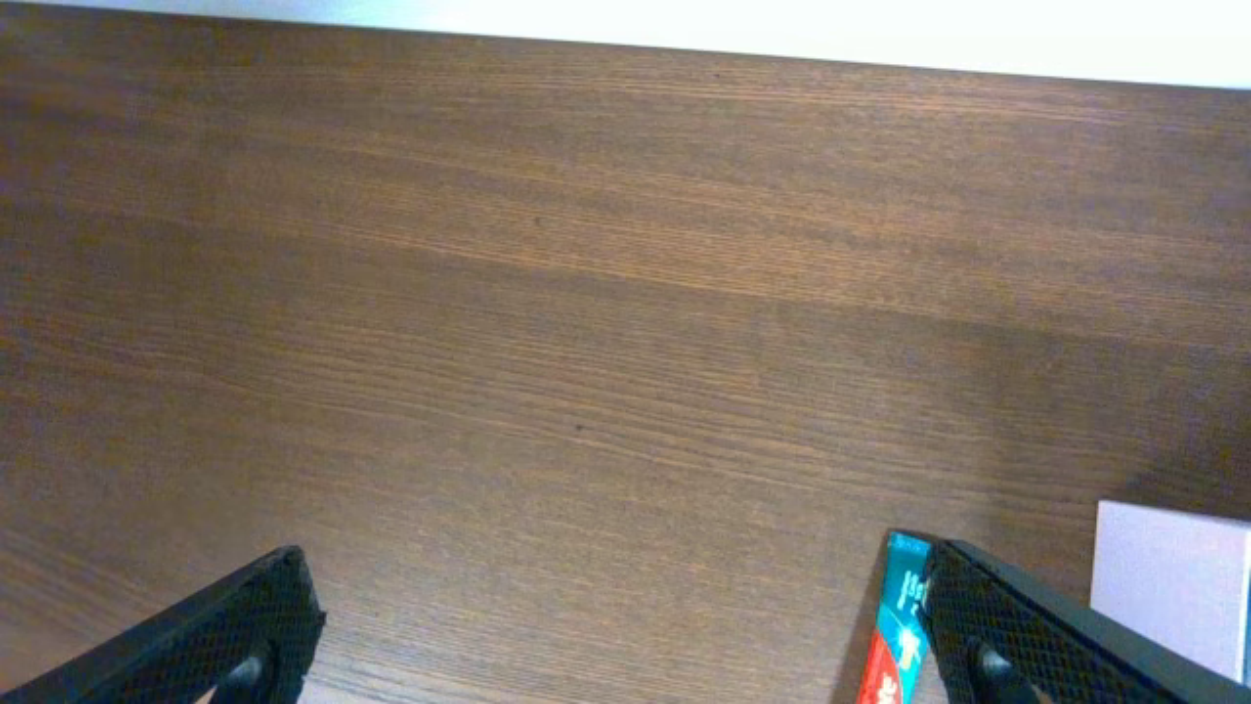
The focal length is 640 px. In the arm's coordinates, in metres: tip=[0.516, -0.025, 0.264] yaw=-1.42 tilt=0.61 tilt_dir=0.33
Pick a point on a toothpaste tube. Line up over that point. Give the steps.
Toothpaste tube: at (902, 644)
Where the gripper would land: (681, 480)
Gap right in the image ≈ 0.114 m
Gap up in the image ≈ -0.080 m
Image right, in the arm's axes = (cos(yaw), sin(yaw)) = (cos(-1.42), sin(-1.42)) = (0.150, -0.989)
Image up, in the arm's axes = (-sin(yaw), cos(yaw)) = (0.989, 0.150)
Move = gap right × image right + gap up × image up = 0.114 × (0.150, -0.989) + (-0.080) × (0.989, 0.150) = (-0.062, -0.125) m
Target = tip + move = (0.516, -0.025) + (-0.062, -0.125) = (0.454, -0.150) m
Distance to move = √((-0.062)² + (-0.125)²) = 0.140 m
Lined up before moving (within 0.02 m)? 0.140 ≥ 0.02, so no
